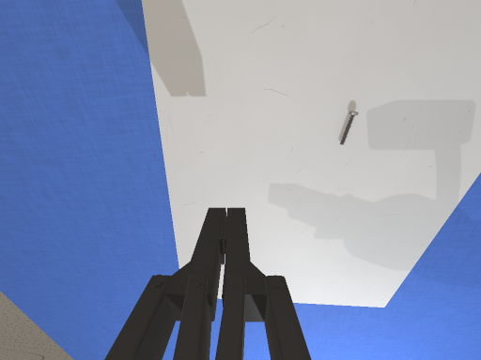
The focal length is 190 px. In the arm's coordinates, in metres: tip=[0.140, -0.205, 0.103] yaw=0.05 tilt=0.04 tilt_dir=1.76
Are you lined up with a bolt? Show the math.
Bolt: pixel (348, 127)
Spot straight below the gripper: (232, 178)
Gap right in the image ≈ 0.088 m
Gap up in the image ≈ 0.046 m
Image right, in the arm's axes = (cos(yaw), sin(yaw)) = (cos(0.05), sin(0.05)) = (0.999, 0.050)
Image up, in the arm's axes = (-sin(yaw), cos(yaw)) = (-0.050, 0.999)
Move = gap right × image right + gap up × image up = 0.088 × (0.999, 0.050) + 0.046 × (-0.050, 0.999) = (0.086, 0.050) m
Goal = tip + move = (0.140, -0.205) + (0.086, 0.050) = (0.226, -0.155) m
Length of the move = √(0.086² + 0.050²) = 0.099 m
Lined up (within 0.02 m)? 0.099 ≥ 0.02, so no
